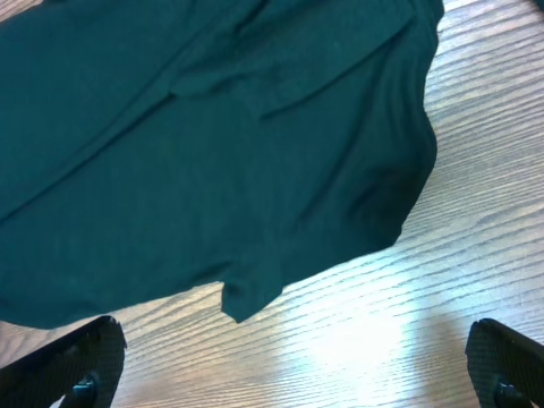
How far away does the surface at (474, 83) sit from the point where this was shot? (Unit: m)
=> About 0.267 m.
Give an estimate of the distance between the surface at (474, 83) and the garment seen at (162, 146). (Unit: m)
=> About 0.268 m.
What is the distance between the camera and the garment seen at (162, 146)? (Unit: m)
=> About 0.346 m.
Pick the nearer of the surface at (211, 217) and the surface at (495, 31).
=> The surface at (495, 31).
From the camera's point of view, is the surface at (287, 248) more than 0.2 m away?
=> Yes.
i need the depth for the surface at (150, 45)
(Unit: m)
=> About 0.321 m.
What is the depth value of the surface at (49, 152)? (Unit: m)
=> About 0.369 m.
